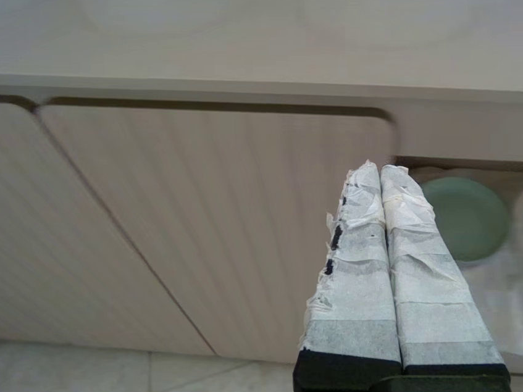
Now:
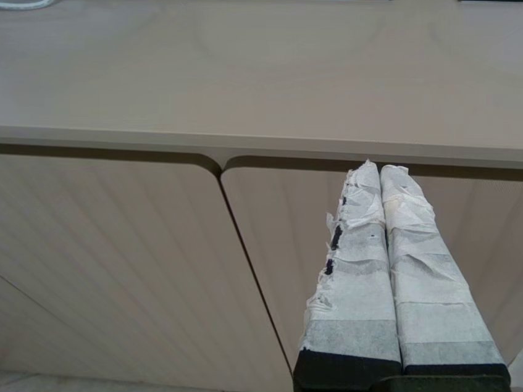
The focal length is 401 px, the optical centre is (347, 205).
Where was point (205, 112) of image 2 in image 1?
[11, 59]
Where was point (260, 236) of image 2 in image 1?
[89, 174]
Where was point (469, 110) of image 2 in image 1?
[232, 55]
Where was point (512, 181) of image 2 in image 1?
[261, 113]
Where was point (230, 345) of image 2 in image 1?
[123, 295]
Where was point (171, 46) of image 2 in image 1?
[8, 9]
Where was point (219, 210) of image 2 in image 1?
[43, 148]
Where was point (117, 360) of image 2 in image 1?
[36, 318]
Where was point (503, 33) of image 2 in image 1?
out of view
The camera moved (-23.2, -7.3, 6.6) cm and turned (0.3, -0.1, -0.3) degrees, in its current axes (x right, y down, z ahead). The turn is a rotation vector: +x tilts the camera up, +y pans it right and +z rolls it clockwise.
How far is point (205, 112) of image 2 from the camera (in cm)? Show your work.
Same point in image 1: (11, 59)
Lens distortion: small
Without the rotation = (11, 59) rotated by (-0.3, 0.1, 0.3) degrees = (14, 60)
Parallax in x = 14 - 205 = -191 px
Pixels from centre = 14 - 347 = -333 px
Depth = (focal length * move right - pixels from centre * move ahead) / parallax = (401 * (-23.2) - (-333) * 6.6) / (-191) = (-9303.2 - (-2197.8)) / (-191) = -7105.4 / (-191) = 37.2 cm
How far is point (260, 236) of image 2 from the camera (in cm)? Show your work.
Same point in image 1: (89, 174)
Lens distortion: small
Without the rotation = (89, 174) rotated by (-0.3, 0.1, 0.3) degrees = (90, 175)
Parallax in x = 90 - 260 = -170 px
Pixels from centre = 90 - 347 = -257 px
Depth = (focal length * move right - pixels from centre * move ahead) / parallax = (401 * (-23.2) - (-257) * 6.6) / (-170) = (-9303.2 - (-1696.2)) / (-170) = -7607 / (-170) = 44.7 cm
